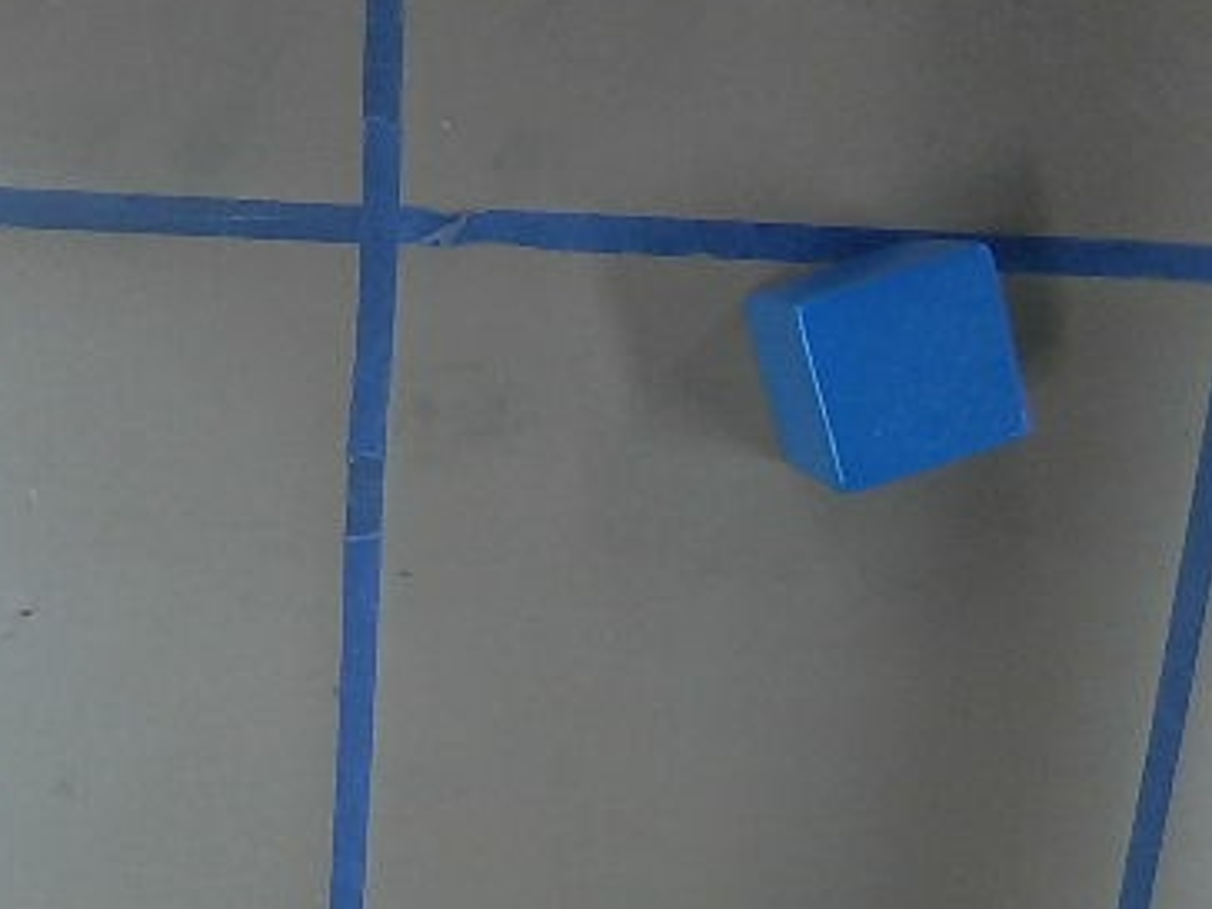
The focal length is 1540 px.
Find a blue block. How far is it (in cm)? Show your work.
Pixel: (887, 354)
Edge pixels: (769, 400), (1009, 330)
Size in the image = sqrt((1009 - 769)^2 + (400 - 330)^2) = 250 px
Actual size ≈ 6.2 cm
Distance = focal length * actual size / size in the image = 1540 * 6.2 / 250 = 38.2 cm
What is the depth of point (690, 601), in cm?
43.9
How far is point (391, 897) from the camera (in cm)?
45.8
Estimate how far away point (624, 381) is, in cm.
42.3
